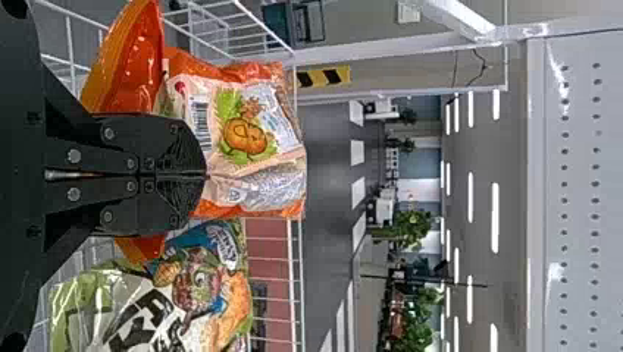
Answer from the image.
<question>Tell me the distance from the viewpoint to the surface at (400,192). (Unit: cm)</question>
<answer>804.4</answer>
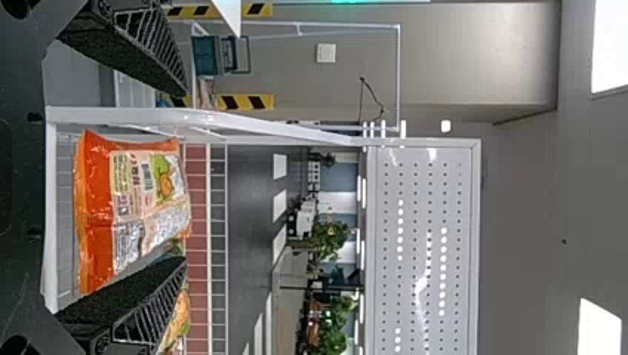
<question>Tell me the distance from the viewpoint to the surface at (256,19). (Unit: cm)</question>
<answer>219.1</answer>
